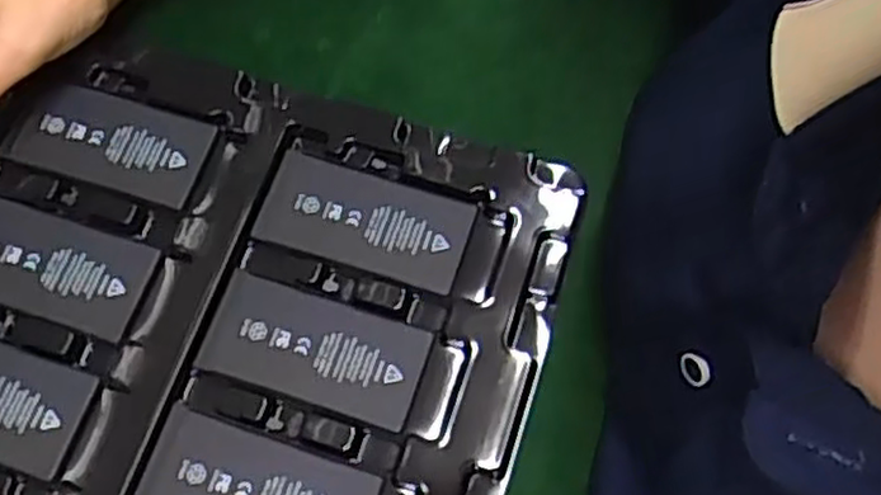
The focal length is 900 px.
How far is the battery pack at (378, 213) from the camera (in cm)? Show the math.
Endpoints: (267, 193), (464, 252)
Actual size: about 8.7 cm
Apparent size = sqrt((464 - 267)^2 + (252 - 193)^2) = 206 px
Distance from the camera = focal length * actual size / apparent size = 900 * 8.7 / 206 = 38.0 cm
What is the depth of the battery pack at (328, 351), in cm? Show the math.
Endpoints: (214, 318), (417, 384)
Actual size: about 8.6 cm
Apparent size = sqrt((417 - 214)^2 + (384 - 318)^2) = 213 px
Distance from the camera = focal length * actual size / apparent size = 900 * 8.6 / 213 = 36.3 cm
